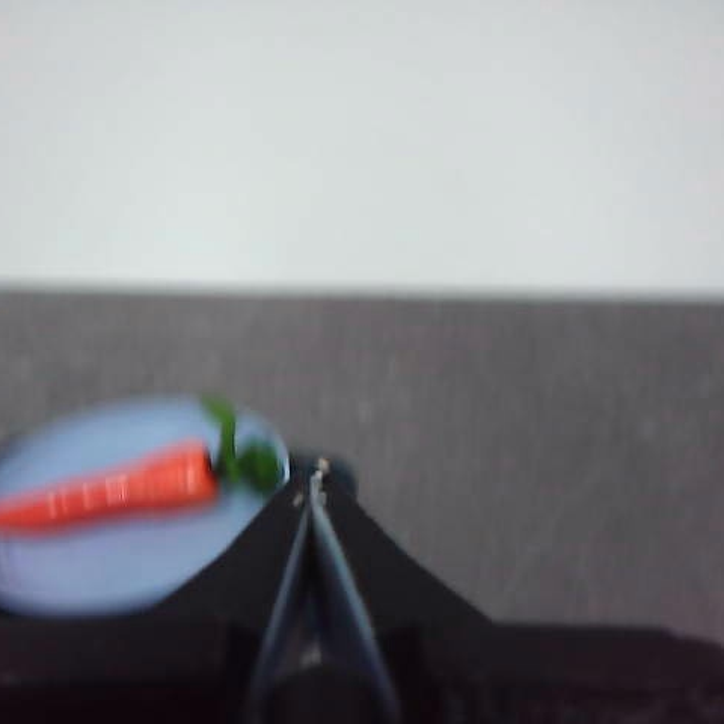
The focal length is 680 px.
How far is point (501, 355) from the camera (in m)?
0.638
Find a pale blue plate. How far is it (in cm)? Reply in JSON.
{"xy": [115, 566], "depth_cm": 39.9}
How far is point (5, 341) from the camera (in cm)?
72.2
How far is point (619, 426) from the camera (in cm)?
52.2
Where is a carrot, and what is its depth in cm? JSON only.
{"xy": [172, 478], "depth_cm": 42.0}
